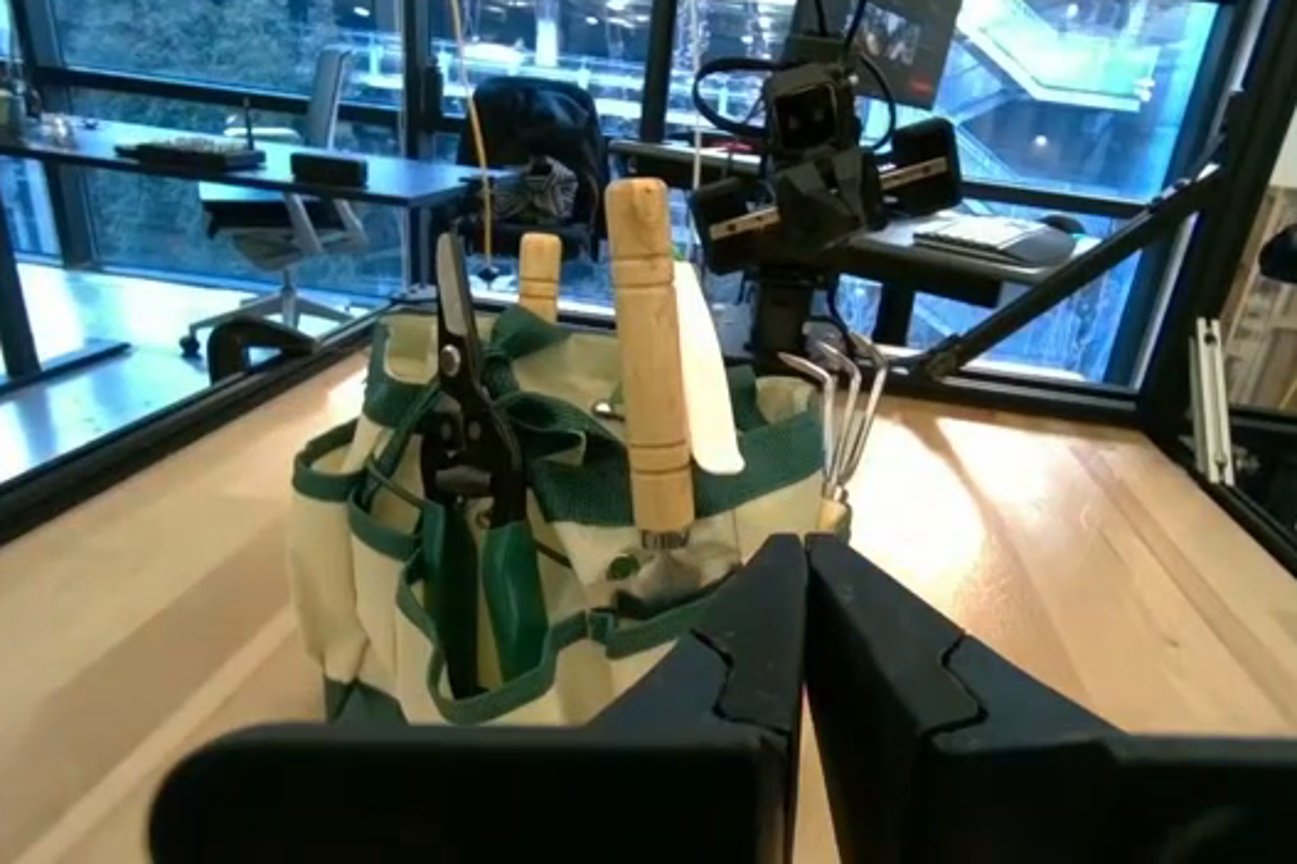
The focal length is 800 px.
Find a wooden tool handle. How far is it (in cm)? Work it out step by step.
Pixel: (636, 198)
Endpoints: (634, 179), (666, 530)
Span in pixels = sqrt((666 - 634)^2 + (530 - 179)^2) = 352 px
Real span ≈ 8.8 cm
Distance from the camera = focal length * real span / span in pixels = 800 * 8.8 / 352 = 20.0 cm
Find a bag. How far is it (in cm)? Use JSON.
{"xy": [473, 626], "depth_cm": 24.5}
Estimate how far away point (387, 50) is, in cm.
335.0
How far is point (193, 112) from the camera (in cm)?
345.4
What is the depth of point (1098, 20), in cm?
312.5
